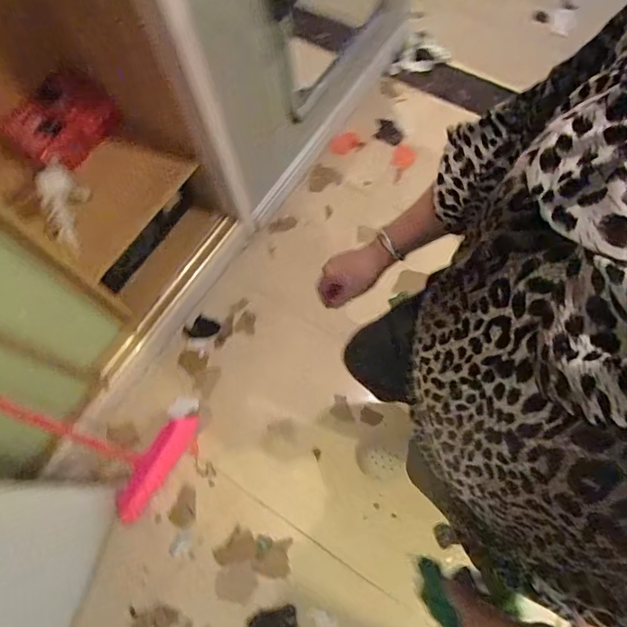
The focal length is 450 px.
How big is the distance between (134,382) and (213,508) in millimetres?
449

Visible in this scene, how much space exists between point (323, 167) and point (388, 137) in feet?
0.962

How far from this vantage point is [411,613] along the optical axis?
1.149 meters

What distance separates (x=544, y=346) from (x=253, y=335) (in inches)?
52.75

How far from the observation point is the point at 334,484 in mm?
1321

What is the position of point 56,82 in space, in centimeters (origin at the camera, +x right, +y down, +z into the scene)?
(-68.9, -61.9, 121.0)

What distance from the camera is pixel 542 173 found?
0.241m

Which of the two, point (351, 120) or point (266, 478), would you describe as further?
point (351, 120)

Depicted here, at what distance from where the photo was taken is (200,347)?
1461 millimetres

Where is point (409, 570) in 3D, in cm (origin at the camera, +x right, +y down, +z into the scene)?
(25.3, 67.8, 119.1)

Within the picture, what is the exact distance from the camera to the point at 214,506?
51.71 inches

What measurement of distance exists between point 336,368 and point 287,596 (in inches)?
25.81

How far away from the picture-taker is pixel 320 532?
127.5 centimetres

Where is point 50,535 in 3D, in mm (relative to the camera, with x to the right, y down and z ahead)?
(-733, 621, 1260)

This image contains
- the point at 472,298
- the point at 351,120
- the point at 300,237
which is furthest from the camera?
the point at 351,120

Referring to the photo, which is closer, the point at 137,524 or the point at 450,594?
the point at 450,594

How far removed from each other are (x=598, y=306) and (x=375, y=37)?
1.876 metres

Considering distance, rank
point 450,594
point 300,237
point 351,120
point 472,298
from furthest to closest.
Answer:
point 351,120 > point 300,237 > point 450,594 > point 472,298

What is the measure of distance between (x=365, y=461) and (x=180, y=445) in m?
0.562

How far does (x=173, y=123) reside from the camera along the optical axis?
1.318 m

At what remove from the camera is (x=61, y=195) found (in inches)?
48.64

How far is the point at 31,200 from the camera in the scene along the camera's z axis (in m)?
1.203
